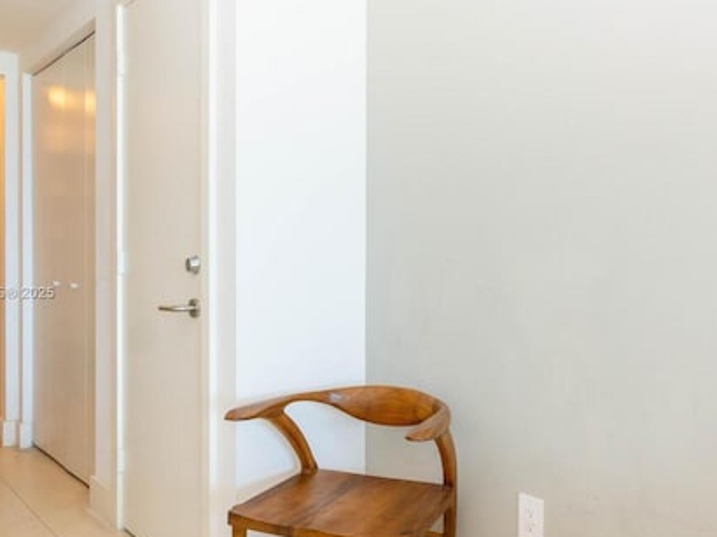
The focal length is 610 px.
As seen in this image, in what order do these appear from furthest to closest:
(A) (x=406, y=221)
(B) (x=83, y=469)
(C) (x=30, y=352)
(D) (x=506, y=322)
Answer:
(C) (x=30, y=352), (B) (x=83, y=469), (A) (x=406, y=221), (D) (x=506, y=322)

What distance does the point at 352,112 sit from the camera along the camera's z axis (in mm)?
2090

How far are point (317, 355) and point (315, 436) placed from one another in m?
0.26

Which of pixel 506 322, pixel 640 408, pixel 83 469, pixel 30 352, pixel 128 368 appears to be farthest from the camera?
pixel 30 352

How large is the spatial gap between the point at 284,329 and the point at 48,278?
6.60ft

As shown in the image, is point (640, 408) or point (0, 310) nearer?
point (640, 408)

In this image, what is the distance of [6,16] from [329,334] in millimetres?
2403

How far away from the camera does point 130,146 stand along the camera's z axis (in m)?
2.40

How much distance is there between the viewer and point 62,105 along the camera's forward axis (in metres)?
3.16

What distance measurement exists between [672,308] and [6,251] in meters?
3.47

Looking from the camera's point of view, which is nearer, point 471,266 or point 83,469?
point 471,266

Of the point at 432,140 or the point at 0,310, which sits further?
the point at 0,310

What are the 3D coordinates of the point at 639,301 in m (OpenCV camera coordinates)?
(0.65, 0.08, 1.38)

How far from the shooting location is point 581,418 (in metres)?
1.49

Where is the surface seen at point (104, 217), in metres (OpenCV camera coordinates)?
(-1.03, -0.20, 2.57)

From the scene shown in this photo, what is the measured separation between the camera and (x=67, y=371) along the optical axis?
3.14 meters

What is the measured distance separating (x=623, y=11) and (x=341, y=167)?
97cm

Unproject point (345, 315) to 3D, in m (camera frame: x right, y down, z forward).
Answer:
(-0.04, 0.16, 2.07)

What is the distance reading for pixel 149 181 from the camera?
2275 mm

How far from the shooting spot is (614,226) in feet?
4.68

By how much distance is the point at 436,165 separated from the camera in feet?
6.10

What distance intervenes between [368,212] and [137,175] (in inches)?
35.6

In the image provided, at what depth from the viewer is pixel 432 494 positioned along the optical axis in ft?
5.40
